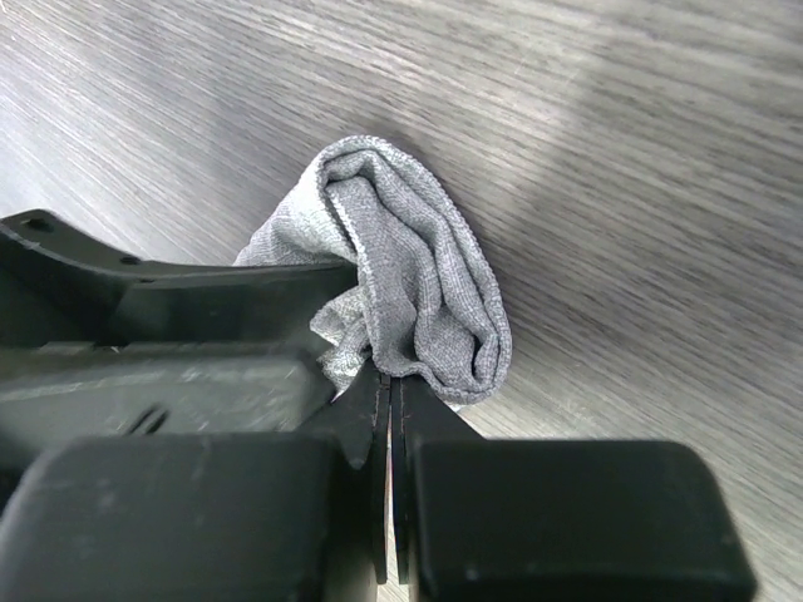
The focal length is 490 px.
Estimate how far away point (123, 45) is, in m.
0.189
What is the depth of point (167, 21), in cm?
16.3
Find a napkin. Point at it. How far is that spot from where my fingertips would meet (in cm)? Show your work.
Where the fingertips would meet: pixel (394, 359), depth ≈ 14.9 cm
Napkin: pixel (420, 295), depth ≈ 13.2 cm
Forward = object depth - fingertip depth = 13.2 - 14.9 = -1.7 cm
Right of the fingertips ≈ 0.7 cm
Down from the fingertips ≈ -1.9 cm
Straight-line distance = √(forward² + right² + down²) = √((-1.7)² + 0.7² + (-1.9)²) = 2.6 cm
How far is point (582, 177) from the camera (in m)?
0.098
